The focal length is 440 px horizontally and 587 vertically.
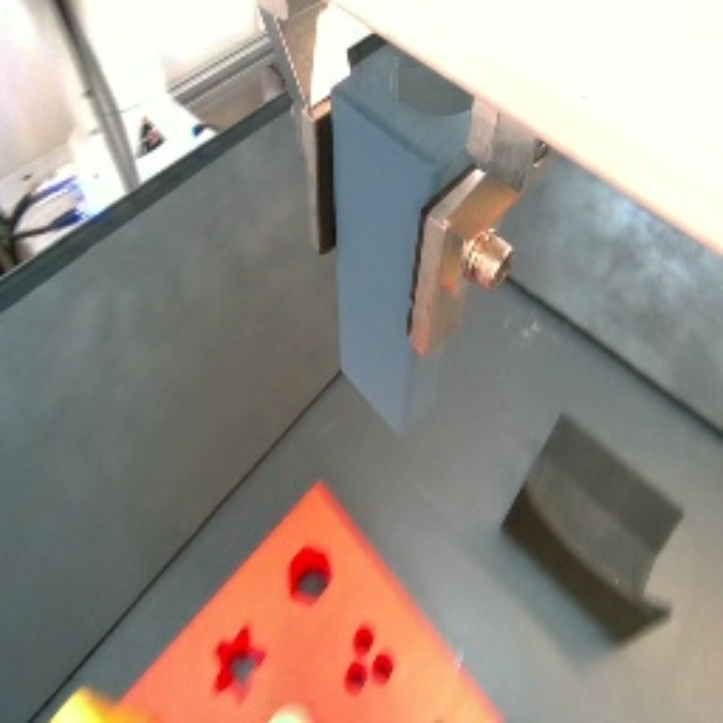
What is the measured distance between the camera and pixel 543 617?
0.39 m

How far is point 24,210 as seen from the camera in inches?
22.52

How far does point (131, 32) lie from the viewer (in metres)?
0.47

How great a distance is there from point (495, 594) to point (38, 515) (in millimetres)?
385

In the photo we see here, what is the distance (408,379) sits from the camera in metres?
0.17

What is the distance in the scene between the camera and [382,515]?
1.404ft

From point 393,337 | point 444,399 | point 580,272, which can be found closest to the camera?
point 393,337

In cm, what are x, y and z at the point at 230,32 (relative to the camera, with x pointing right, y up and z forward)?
(-26.4, 53.5, 94.1)

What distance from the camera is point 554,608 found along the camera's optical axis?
38.9 centimetres

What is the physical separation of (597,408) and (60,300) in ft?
1.73

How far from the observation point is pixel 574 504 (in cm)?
42.6

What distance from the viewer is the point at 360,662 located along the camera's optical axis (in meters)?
0.32

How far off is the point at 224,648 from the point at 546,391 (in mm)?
380

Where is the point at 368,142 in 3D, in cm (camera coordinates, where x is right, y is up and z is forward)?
(0.4, 4.7, 12.4)

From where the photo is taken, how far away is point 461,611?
387mm

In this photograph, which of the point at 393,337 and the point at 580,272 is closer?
the point at 393,337

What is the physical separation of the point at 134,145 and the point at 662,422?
636 mm

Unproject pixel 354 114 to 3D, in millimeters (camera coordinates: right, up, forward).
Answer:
(0, 53, 124)

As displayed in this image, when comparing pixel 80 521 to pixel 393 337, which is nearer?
pixel 393 337

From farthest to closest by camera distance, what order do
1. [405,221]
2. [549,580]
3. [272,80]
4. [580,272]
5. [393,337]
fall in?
[272,80]
[580,272]
[549,580]
[393,337]
[405,221]

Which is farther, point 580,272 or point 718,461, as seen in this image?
point 580,272

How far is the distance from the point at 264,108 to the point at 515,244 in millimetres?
328

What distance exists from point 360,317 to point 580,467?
35.1cm
